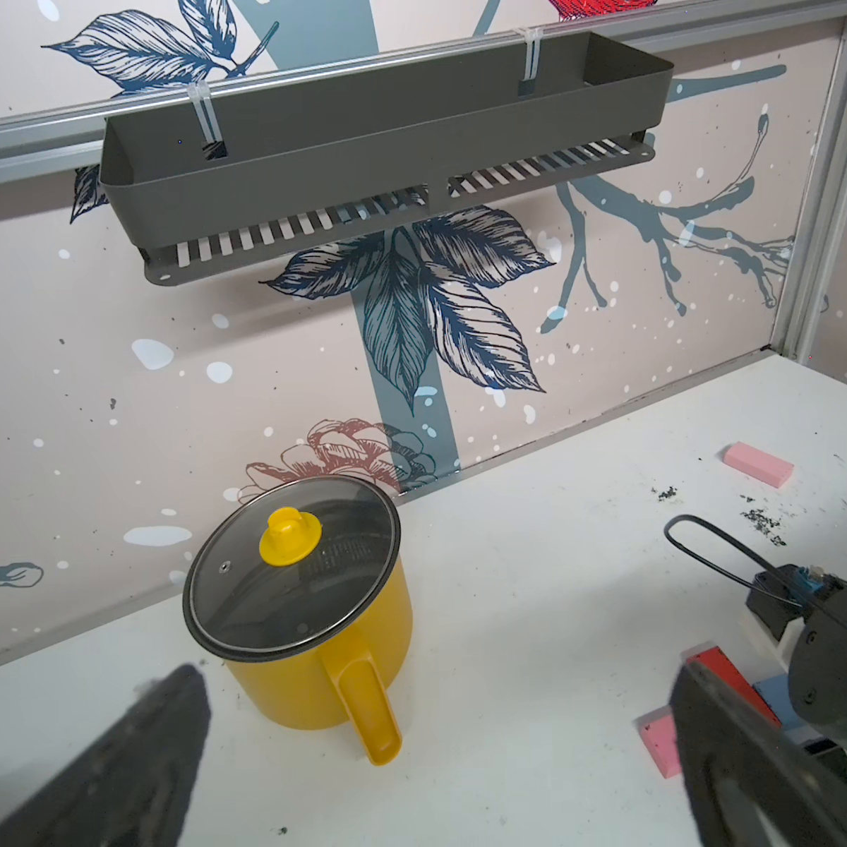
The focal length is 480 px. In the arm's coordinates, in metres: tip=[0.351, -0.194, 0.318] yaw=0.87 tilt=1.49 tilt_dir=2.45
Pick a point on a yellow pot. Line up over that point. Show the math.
Yellow pot: at (295, 586)
Spot straight below the gripper: below the picture
Gap right in the picture ≈ -0.129 m
Gap up in the picture ≈ 0.181 m
Picture right, in the arm's axes = (cos(yaw), sin(yaw)) = (cos(0.87), sin(0.87)) = (0.645, 0.764)
Picture up, in the arm's axes = (-sin(yaw), cos(yaw)) = (-0.764, 0.645)
Move = gap right × picture right + gap up × picture up = -0.129 × (0.645, 0.764) + 0.181 × (-0.764, 0.645) = (-0.221, 0.018) m
Goal = tip + move = (0.351, -0.194) + (-0.221, 0.018) = (0.130, -0.176) m
Length of the move = √((-0.221)² + 0.018²) = 0.222 m
Lined up to begin with (within 0.02 m)? 0.222 ≥ 0.02, so no
